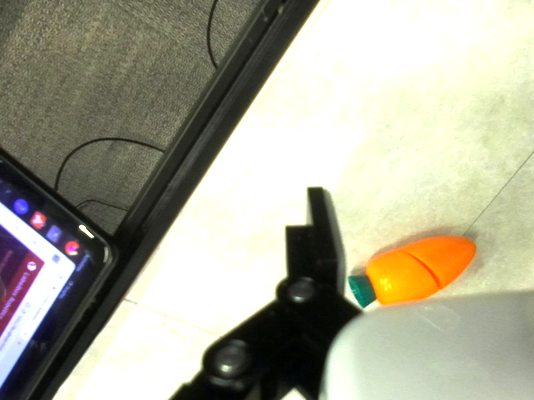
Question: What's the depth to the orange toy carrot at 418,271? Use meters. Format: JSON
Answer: {"value_m": 0.266}

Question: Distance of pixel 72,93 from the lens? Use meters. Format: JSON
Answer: {"value_m": 0.994}

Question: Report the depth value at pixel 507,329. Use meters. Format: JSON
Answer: {"value_m": 0.074}

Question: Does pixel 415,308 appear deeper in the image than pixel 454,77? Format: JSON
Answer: {"value": false}

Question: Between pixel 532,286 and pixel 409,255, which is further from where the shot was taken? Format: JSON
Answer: {"value": "pixel 532,286"}

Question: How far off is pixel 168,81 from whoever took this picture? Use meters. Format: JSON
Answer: {"value_m": 1.012}

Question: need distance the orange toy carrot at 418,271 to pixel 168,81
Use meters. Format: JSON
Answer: {"value_m": 0.859}

